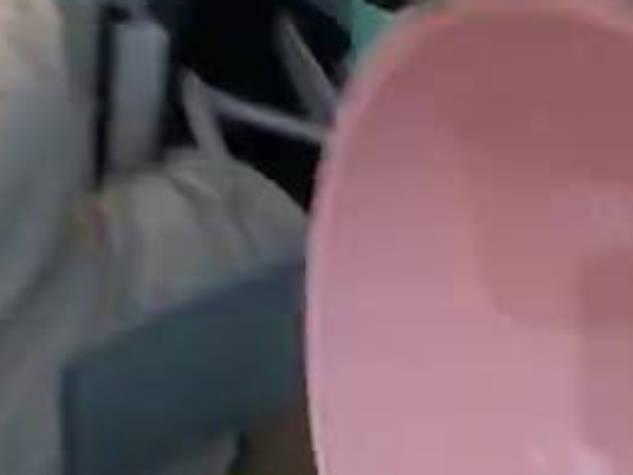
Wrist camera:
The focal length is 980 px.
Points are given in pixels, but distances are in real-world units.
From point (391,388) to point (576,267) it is 4 cm.
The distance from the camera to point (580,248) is 15 cm.
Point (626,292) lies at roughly 15 cm from the camera.
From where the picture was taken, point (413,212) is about 15 cm away.
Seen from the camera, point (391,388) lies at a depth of 17 cm.
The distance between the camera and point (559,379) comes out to 17 cm.
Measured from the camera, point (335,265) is 16 cm away.
